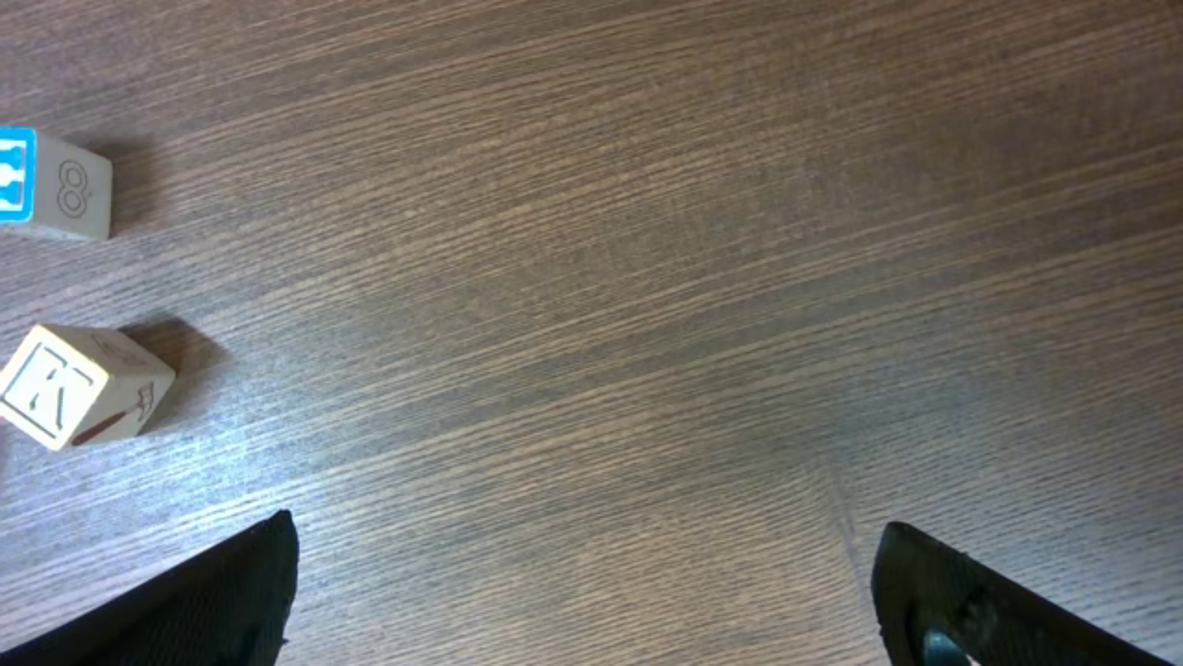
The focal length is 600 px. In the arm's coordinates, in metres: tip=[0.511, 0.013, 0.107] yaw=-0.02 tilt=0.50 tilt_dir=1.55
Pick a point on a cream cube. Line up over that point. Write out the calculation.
Cream cube: pixel (84, 382)
Spot straight below the gripper: (585, 454)
Offset right in the image ≈ -0.157 m
Offset up in the image ≈ 0.024 m
Image right, in the arm's axes = (cos(yaw), sin(yaw)) = (cos(-0.02), sin(-0.02)) = (1.000, -0.020)
Image up, in the arm's axes = (-sin(yaw), cos(yaw)) = (0.020, 1.000)
Move = offset right · image right + offset up · image up = -0.157 · (1.000, -0.020) + 0.024 · (0.020, 1.000) = (-0.157, 0.027) m
New position = tip + move = (0.511, 0.013) + (-0.157, 0.027) = (0.354, 0.040) m
Length of the move = √((-0.157)² + 0.027²) = 0.159 m
Lined up already (within 0.02 m)? 0.159 ≥ 0.02, so no
